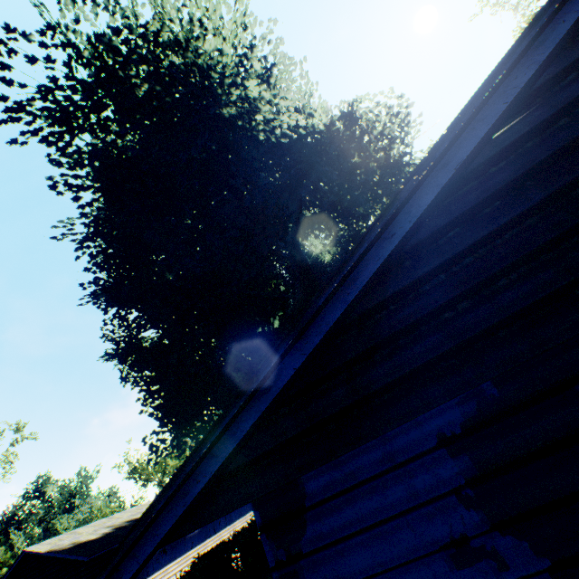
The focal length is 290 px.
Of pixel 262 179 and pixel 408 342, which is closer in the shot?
pixel 408 342

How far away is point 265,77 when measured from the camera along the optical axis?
13.1 m

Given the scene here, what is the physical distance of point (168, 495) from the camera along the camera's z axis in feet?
7.06

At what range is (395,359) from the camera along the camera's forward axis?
7.49ft

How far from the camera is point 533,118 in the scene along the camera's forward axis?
234 centimetres

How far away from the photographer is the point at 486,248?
2.22 meters

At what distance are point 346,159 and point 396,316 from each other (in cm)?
1248

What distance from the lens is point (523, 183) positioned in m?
2.24

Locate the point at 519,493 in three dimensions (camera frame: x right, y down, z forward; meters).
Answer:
(1.40, 1.24, 1.76)

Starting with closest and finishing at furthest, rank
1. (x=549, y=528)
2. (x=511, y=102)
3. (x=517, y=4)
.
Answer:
(x=549, y=528), (x=511, y=102), (x=517, y=4)

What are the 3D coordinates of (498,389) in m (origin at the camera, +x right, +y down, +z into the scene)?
(1.40, 0.67, 1.95)

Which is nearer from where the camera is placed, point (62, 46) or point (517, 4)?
point (62, 46)

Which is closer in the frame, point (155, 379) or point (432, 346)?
point (432, 346)

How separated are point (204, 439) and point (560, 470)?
227 cm

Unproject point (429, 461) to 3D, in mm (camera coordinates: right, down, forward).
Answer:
(966, 1191, 2000)

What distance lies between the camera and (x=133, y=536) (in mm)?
2186

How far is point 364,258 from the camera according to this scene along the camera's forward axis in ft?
6.86

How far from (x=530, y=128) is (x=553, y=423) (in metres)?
2.22

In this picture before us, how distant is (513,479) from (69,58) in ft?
48.8

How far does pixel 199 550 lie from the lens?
921 inches

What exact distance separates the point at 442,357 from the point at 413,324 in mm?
314

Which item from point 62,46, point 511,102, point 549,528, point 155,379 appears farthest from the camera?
point 155,379

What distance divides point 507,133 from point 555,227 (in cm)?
92
